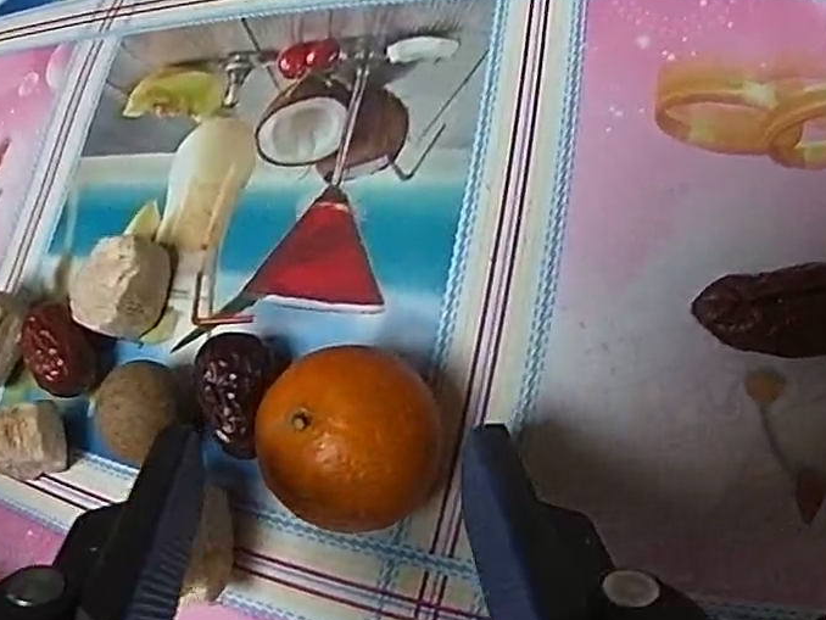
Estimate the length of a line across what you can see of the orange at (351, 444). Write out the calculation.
True size: about 3.2 cm
Edges: (351, 346), (351, 532)
Size in the image = 532 - 346 = 186 px
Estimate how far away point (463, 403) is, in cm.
13.9
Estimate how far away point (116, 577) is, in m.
0.078
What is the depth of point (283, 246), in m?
0.171
